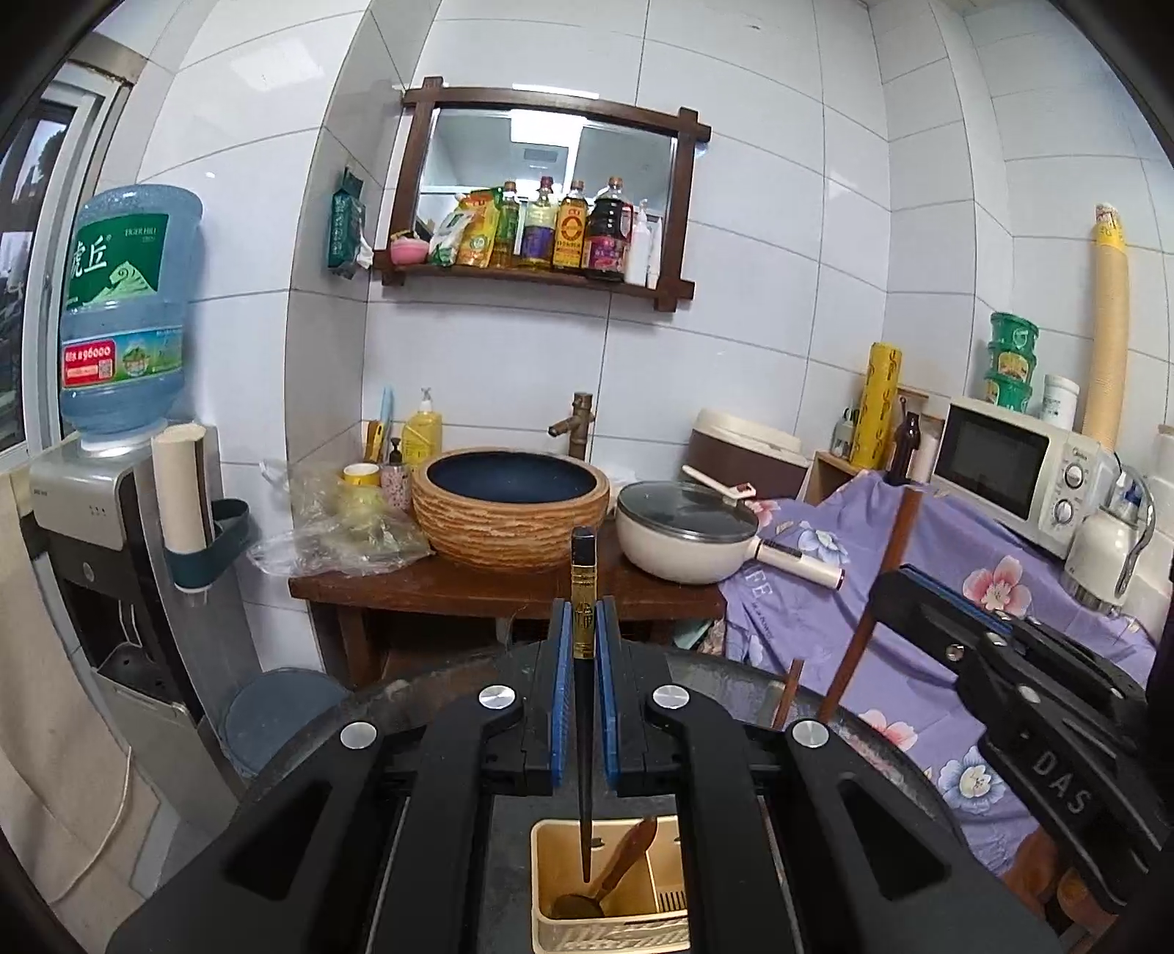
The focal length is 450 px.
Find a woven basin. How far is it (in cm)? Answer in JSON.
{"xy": [491, 508], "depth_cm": 70.3}
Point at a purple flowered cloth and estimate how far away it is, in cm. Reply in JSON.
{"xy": [780, 617], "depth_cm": 77.4}
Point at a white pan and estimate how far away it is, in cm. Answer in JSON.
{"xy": [679, 531], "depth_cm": 76.3}
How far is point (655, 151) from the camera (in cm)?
90.4
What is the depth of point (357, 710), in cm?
43.6
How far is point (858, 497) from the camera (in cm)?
101.0
